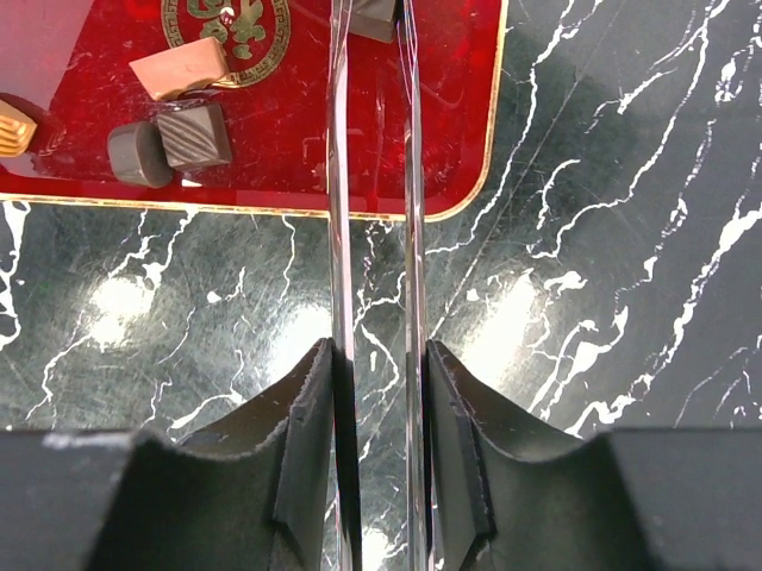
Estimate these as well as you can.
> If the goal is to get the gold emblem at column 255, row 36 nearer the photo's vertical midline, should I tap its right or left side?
Left.
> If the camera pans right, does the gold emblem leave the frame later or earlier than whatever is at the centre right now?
Earlier.
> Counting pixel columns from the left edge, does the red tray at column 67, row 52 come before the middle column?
Yes.
